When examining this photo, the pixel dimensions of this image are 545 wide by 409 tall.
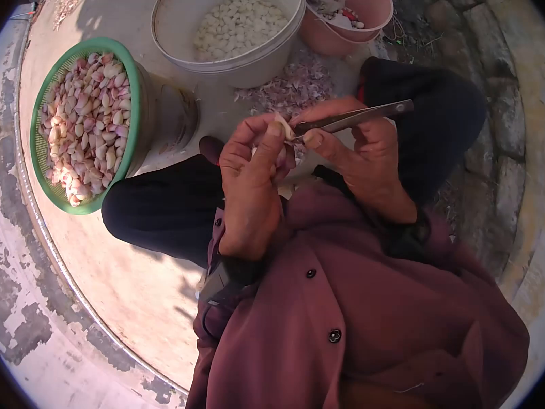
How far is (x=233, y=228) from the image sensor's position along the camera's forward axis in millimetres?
205

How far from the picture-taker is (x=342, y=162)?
0.174 metres

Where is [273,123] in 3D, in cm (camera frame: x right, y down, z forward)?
(0.1, -7.7, 18.9)

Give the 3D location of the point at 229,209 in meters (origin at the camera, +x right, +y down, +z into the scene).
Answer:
(-0.043, 0.005, 0.205)

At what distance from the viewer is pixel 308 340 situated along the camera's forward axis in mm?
150

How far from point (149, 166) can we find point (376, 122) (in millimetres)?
788

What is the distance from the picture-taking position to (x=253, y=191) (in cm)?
18.7

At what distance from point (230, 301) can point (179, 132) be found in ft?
1.595

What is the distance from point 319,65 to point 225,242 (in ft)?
2.069

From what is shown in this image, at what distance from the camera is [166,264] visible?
0.895 meters

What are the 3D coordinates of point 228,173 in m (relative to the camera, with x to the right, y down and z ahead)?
(-0.043, -0.031, 0.204)

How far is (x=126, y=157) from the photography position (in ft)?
0.954

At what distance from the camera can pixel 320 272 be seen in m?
0.210

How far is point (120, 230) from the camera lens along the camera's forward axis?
291 millimetres

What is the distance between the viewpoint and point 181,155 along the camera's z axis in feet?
2.281
